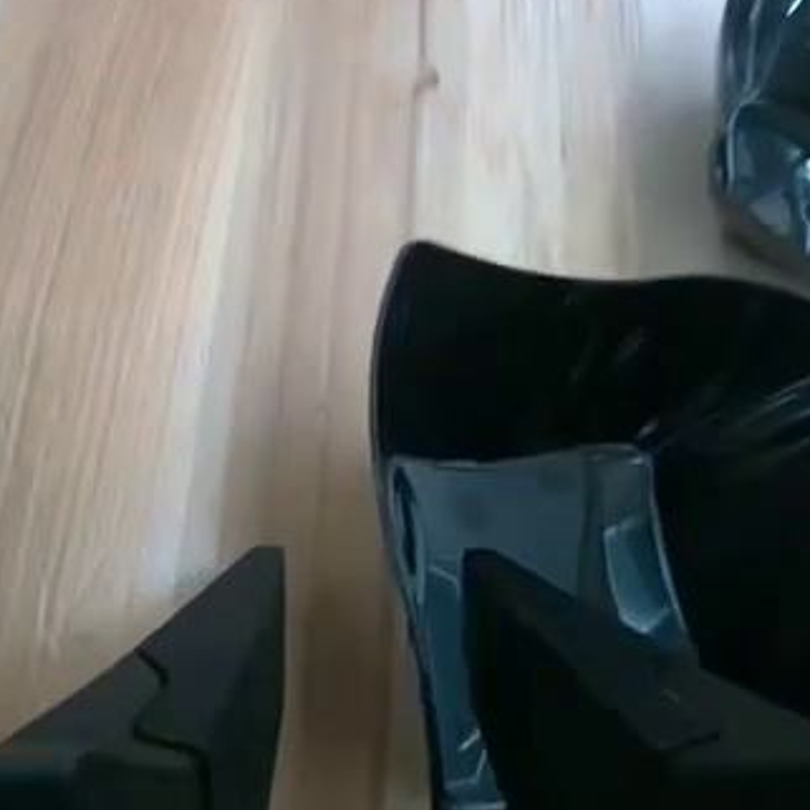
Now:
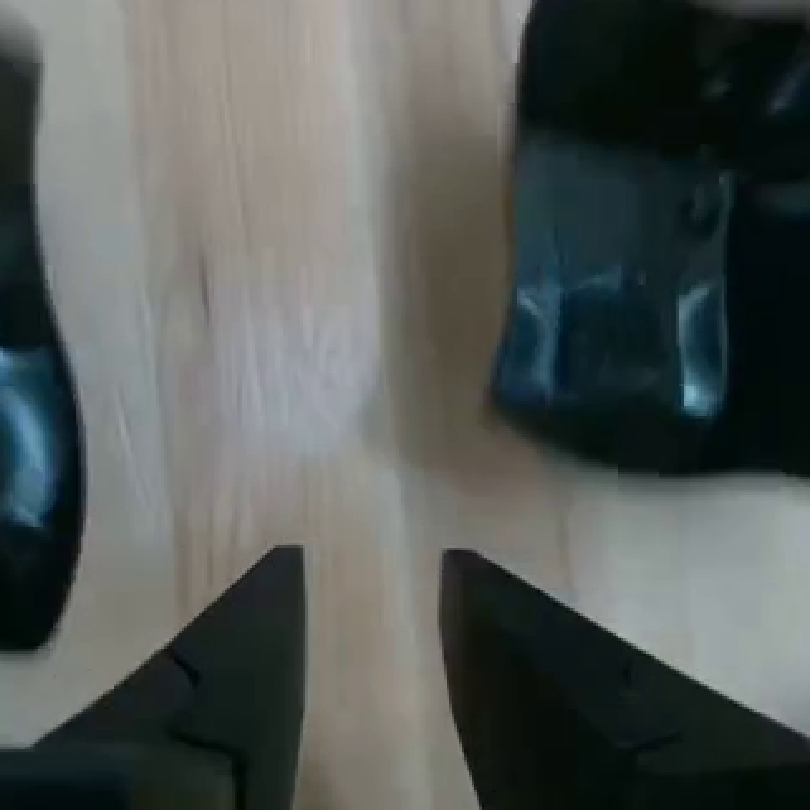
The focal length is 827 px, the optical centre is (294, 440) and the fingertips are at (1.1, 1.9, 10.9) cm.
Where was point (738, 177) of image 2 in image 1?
[657, 458]
